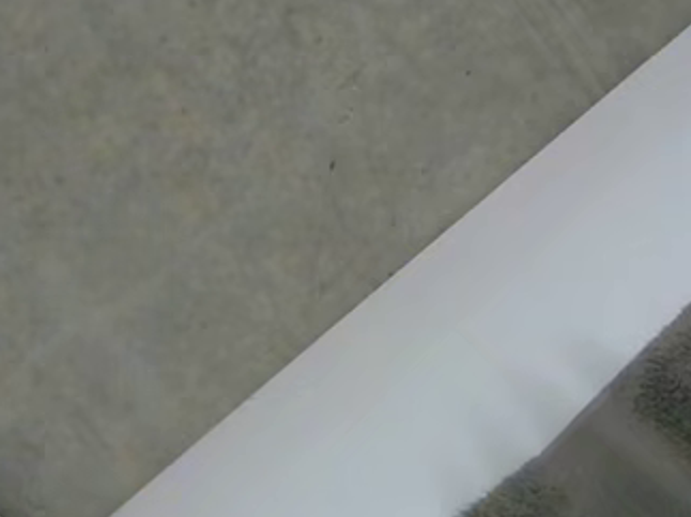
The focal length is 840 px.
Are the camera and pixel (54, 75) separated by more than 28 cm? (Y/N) Y
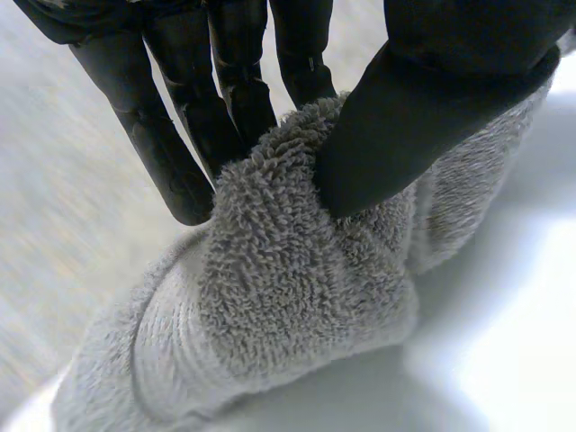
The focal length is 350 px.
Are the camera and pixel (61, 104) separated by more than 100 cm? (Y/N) N
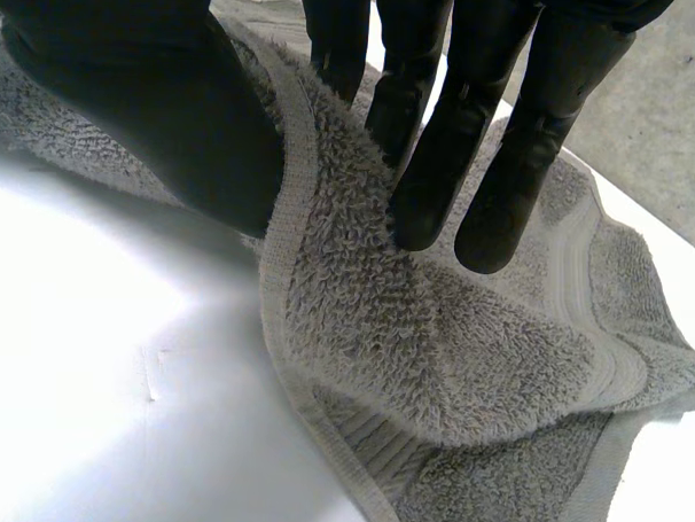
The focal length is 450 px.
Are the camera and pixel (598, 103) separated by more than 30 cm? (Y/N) Y
